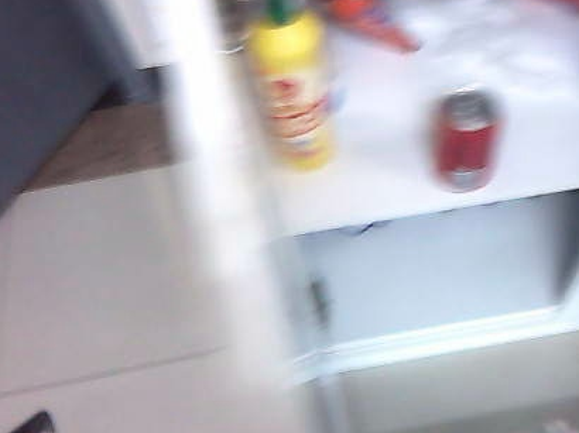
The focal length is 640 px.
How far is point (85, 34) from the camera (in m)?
1.305
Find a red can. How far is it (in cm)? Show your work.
Pixel: (468, 114)
Edges: (435, 140), (494, 140)
Size in the image = 494 - 435 = 59 px
Physical size ≈ 5.7 cm
Distance from the camera = focal length × physical size / size in the image = 640 × 5.7 / 59 = 61.8 cm
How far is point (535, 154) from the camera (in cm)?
71.0
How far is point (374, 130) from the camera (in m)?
0.740
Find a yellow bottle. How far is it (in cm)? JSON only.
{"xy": [285, 41], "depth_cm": 54.6}
